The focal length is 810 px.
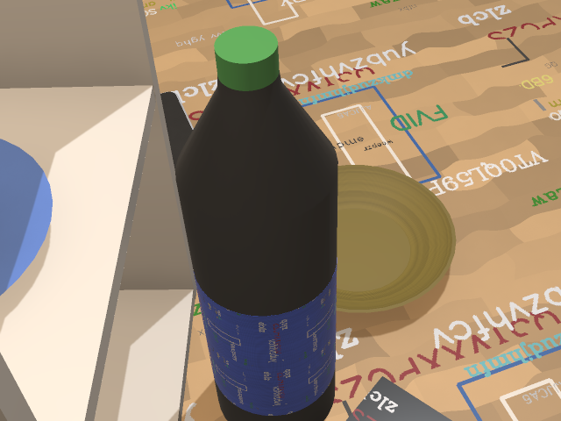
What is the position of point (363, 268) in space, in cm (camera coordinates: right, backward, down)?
(6.9, -67.6, 4.9)

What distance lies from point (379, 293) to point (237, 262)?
0.249m

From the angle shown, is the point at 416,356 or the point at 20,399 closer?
the point at 20,399

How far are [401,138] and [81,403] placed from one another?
50.6cm

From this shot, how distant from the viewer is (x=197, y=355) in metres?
0.629

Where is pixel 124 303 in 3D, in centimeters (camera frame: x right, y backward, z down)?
(-12.5, -65.1, 7.4)

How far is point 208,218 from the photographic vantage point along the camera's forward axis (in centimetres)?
41.4

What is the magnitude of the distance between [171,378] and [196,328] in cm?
5.7

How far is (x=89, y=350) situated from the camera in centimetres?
37.2

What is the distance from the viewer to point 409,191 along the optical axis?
0.714m

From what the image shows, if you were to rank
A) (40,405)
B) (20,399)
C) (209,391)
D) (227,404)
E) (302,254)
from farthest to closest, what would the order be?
(209,391) > (227,404) > (302,254) > (40,405) > (20,399)

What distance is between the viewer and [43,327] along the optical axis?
38.2 cm

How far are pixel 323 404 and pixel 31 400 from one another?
26.0cm

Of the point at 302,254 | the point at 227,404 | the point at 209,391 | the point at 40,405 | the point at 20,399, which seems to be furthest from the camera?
the point at 209,391

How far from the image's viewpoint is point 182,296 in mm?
653

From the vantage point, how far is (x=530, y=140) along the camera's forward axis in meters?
0.779

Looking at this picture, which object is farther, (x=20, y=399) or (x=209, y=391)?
(x=209, y=391)

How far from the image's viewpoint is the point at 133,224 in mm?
601

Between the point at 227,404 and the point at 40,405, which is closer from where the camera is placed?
the point at 40,405

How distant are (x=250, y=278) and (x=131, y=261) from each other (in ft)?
0.717

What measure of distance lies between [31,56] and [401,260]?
1.130 feet

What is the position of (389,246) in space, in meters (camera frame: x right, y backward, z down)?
(0.093, -0.691, 0.031)

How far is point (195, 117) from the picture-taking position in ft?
2.705
